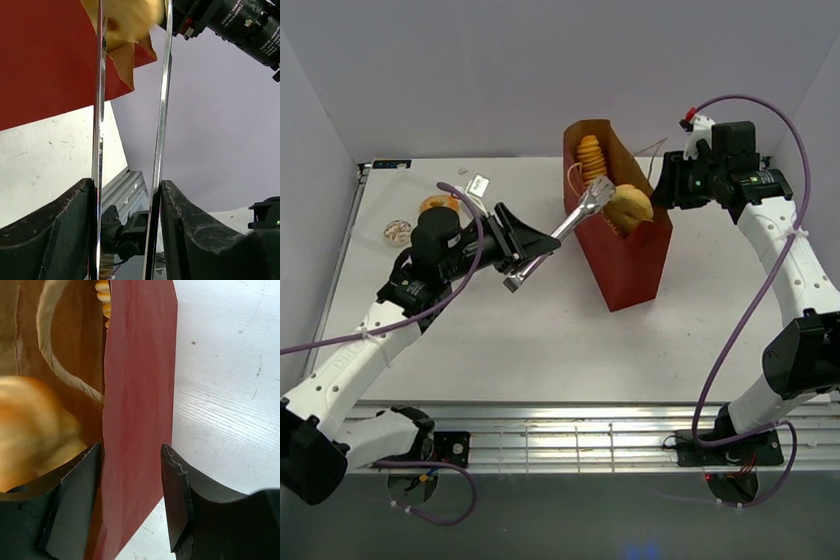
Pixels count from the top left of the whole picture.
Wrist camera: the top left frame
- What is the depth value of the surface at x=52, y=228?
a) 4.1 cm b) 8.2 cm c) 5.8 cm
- b) 8.2 cm
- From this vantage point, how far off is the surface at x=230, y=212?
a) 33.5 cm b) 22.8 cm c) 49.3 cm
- c) 49.3 cm
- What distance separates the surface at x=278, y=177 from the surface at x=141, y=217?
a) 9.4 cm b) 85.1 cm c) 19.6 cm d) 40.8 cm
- d) 40.8 cm
